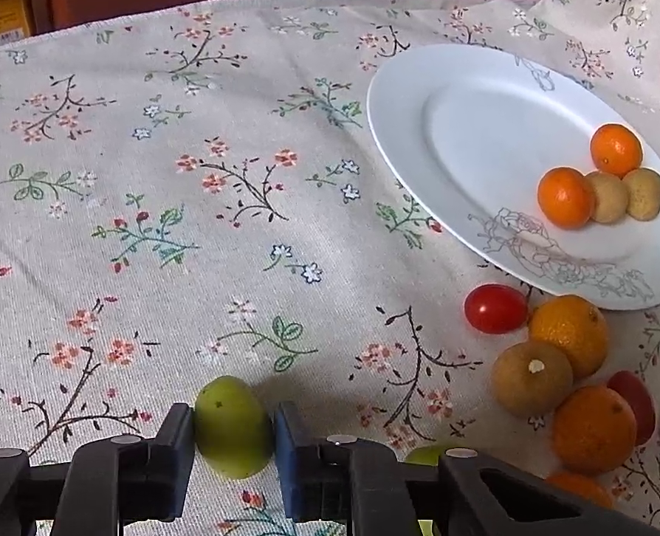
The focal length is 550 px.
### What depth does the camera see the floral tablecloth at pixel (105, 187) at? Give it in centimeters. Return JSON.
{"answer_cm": 22.6}

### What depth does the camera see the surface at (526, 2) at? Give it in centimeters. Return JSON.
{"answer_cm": 42.2}

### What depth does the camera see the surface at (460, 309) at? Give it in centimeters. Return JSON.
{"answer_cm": 22.3}

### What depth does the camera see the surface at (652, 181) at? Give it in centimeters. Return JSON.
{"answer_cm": 26.8}

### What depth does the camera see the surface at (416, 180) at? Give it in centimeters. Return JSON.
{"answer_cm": 24.5}

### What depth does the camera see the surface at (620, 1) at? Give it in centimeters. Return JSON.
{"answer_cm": 38.3}

